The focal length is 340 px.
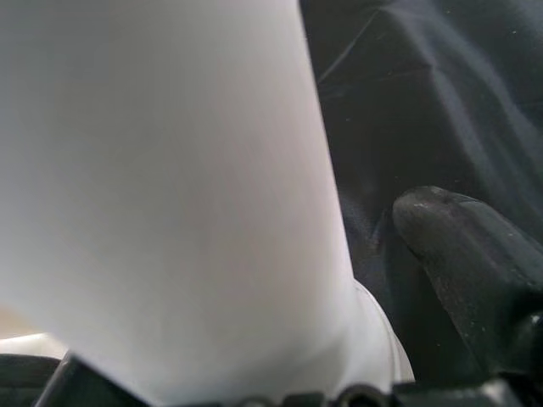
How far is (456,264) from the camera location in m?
0.068

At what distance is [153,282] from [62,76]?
0.143ft

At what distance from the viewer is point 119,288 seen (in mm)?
73

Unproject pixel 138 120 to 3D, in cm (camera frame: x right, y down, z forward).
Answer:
(-2.5, -1.5, 6.6)

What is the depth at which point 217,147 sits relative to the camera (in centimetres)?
6.6

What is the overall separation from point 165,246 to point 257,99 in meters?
0.038

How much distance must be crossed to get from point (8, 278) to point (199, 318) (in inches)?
1.67

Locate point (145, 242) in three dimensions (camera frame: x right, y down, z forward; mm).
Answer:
(-27, 9, 74)

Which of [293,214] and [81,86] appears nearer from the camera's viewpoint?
[81,86]

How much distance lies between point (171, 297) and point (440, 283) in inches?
2.36

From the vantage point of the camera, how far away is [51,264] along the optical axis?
0.073 meters

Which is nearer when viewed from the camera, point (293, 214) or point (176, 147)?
point (176, 147)

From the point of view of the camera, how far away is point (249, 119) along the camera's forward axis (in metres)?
0.072

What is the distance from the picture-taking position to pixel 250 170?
7.2 centimetres

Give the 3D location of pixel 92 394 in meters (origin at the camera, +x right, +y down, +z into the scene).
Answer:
(-0.031, 0.034, 0.059)

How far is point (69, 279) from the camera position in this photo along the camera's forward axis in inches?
2.89

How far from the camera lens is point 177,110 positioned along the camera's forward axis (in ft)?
0.200

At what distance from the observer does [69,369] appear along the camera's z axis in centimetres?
6.1

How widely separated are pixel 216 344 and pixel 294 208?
0.039 m
